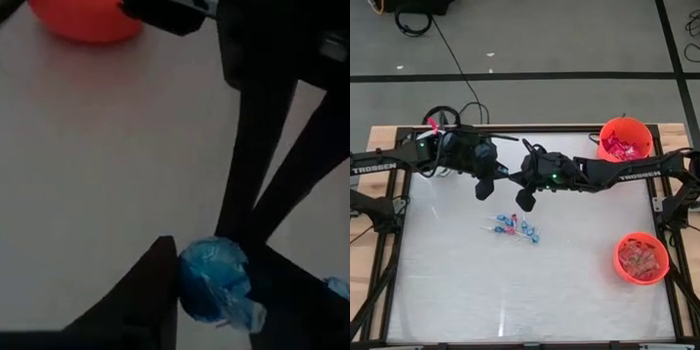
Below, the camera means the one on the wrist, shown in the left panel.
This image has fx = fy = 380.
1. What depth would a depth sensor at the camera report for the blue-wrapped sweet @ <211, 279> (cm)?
8.7
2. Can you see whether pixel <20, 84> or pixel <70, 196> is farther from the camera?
pixel <20, 84>
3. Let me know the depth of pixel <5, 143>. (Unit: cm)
36.9
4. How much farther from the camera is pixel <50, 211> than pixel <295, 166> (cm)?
21.7
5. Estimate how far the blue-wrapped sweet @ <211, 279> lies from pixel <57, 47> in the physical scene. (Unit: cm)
43.1
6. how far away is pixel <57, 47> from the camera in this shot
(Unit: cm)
45.4
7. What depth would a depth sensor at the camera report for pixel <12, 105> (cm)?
39.6
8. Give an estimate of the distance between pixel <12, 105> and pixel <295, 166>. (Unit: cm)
35.3
